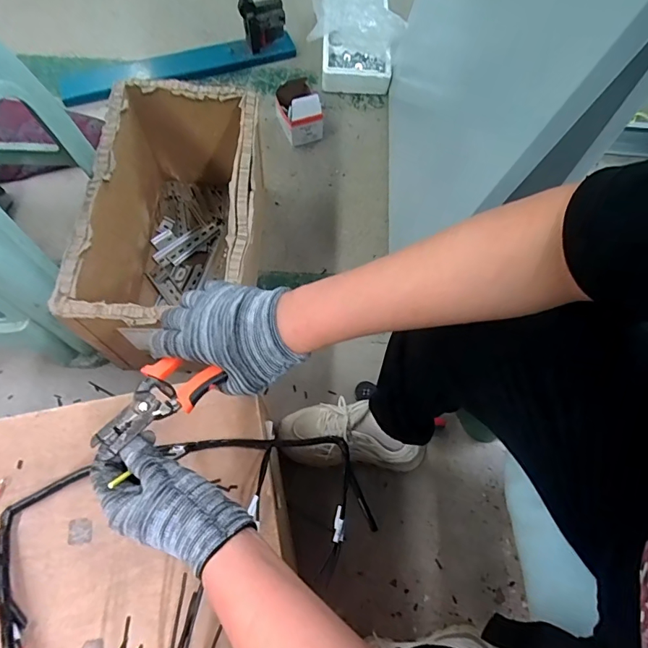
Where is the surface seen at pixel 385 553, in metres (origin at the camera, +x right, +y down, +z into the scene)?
(0.100, 0.372, 0.712)

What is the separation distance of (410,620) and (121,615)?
45.2 centimetres

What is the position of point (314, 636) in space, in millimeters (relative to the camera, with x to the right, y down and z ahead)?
(-6, 195, 275)

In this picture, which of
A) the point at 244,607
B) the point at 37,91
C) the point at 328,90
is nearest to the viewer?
the point at 244,607

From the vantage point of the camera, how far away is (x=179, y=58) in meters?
1.126

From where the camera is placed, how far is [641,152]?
1.091m

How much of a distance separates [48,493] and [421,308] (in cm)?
42.1

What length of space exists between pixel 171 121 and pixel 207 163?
10.6 cm

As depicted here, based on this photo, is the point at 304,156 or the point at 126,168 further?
the point at 304,156

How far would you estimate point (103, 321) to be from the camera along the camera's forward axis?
0.598 m

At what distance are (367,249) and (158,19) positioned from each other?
979 millimetres

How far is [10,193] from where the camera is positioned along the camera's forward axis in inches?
38.18

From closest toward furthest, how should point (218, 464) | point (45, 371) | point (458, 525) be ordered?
1. point (218, 464)
2. point (458, 525)
3. point (45, 371)

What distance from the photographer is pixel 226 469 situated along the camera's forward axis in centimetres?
47.3

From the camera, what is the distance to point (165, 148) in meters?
0.878

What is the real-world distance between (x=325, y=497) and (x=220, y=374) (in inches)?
17.67

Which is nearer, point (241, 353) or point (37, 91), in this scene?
point (241, 353)

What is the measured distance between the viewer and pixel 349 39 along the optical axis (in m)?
1.072

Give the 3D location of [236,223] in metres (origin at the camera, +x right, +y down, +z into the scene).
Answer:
(-0.133, -0.154, 0.672)

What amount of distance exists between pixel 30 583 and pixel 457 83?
122.8 cm

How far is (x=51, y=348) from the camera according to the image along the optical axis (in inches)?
29.97

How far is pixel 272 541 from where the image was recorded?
17.48 inches
